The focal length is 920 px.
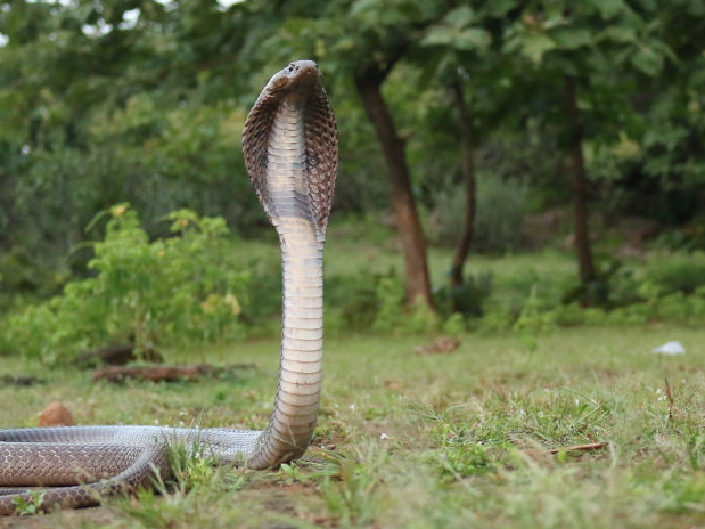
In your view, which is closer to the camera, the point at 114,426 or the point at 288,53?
the point at 114,426

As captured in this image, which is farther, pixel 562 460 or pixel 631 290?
pixel 631 290

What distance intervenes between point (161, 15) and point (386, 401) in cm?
652

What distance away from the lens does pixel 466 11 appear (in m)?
7.95

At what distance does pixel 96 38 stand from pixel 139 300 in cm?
496

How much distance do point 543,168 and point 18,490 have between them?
740 inches

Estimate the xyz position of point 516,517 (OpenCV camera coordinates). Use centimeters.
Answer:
(36, 55, 201)

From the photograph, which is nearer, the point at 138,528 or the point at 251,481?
the point at 138,528

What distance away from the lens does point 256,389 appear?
5.96 m

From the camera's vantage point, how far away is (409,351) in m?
8.58

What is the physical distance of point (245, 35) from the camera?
10.0m

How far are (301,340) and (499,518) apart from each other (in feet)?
3.60

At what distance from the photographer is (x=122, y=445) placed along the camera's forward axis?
135 inches

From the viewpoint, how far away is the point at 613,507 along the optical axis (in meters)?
1.97

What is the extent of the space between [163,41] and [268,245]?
7472 mm

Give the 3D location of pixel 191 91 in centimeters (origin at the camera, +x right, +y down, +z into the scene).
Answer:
(-193, -207, 1095)

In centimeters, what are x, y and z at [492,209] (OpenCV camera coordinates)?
(268, -106, 1770)

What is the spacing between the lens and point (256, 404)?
5.24 metres

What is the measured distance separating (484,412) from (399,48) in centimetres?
660

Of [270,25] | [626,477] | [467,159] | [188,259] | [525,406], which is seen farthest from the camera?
[467,159]

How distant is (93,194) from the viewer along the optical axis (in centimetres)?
1323

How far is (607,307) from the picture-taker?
11.4 m

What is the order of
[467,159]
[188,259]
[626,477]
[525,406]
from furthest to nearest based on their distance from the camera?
1. [467,159]
2. [188,259]
3. [525,406]
4. [626,477]
